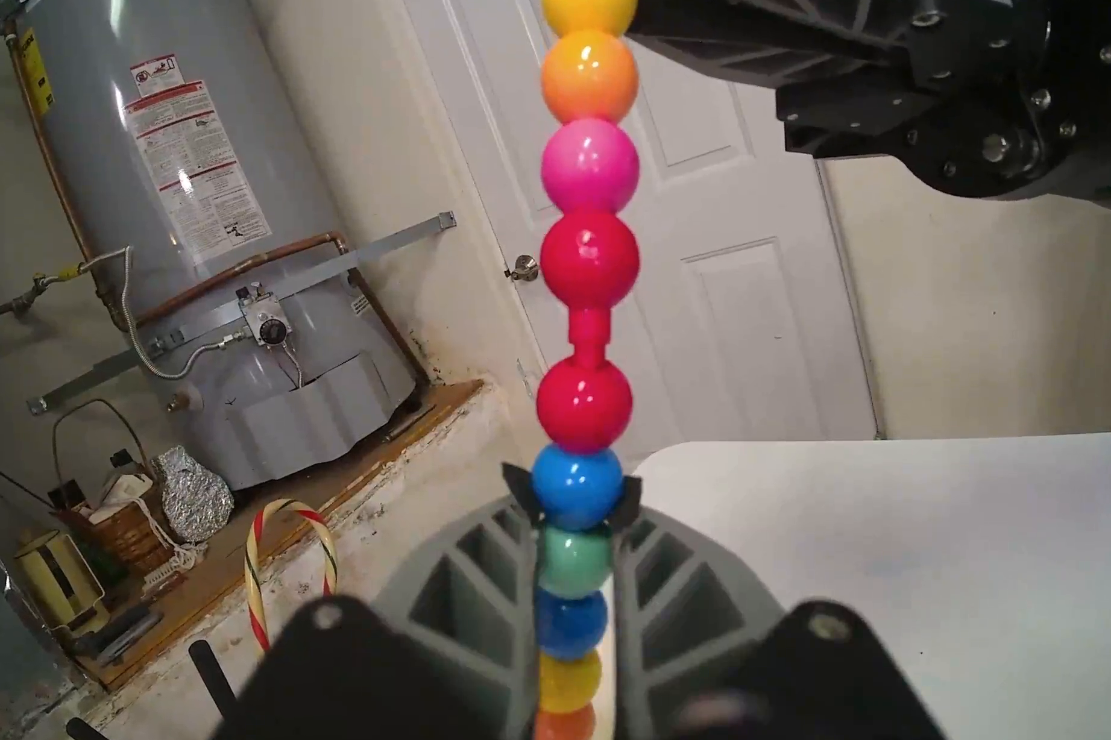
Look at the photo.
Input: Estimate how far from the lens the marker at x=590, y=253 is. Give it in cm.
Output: about 11.4 cm
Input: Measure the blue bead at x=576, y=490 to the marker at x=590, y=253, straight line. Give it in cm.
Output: about 4.8 cm
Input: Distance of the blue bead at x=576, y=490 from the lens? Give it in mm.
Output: about 120 mm
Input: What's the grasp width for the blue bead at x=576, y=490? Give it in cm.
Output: about 1.9 cm
